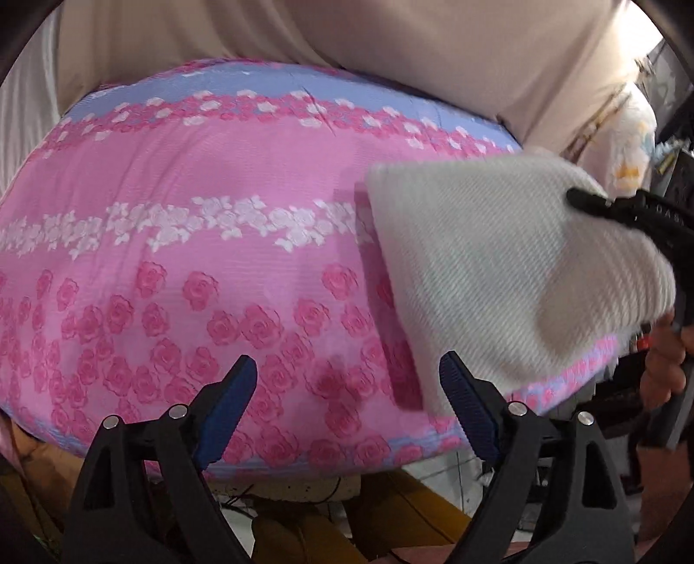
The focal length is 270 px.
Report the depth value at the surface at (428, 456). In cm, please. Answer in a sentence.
It's about 20.6cm away.
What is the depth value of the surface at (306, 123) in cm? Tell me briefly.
Roughly 36.8cm from the viewpoint.
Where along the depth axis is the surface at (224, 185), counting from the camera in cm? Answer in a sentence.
It's about 27.3cm away.
